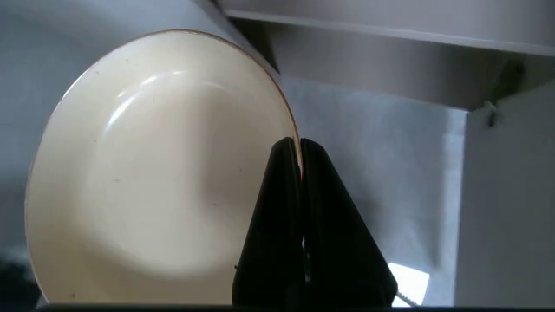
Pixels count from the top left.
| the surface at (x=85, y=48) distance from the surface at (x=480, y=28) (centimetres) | 71 |
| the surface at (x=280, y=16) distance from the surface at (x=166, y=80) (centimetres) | 19 |
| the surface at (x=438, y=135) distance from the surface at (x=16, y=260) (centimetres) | 96 |
